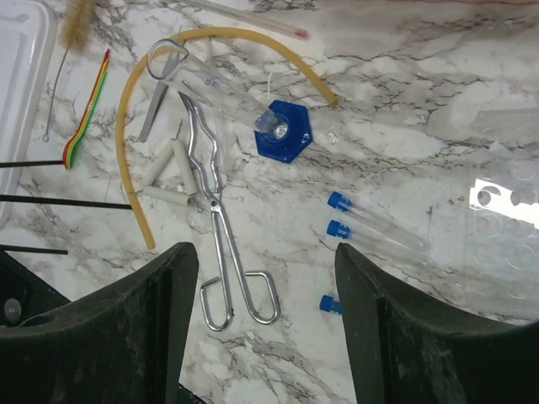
Answer false or true: the tan bristle brush at (73, 31) is to the right of the curved tan rubber tube at (232, 33). -> False.
To keep the curved tan rubber tube at (232, 33) from colliding with the tan bristle brush at (73, 31), which sideways direction in the image should it not be moved, left or right? -> Left.
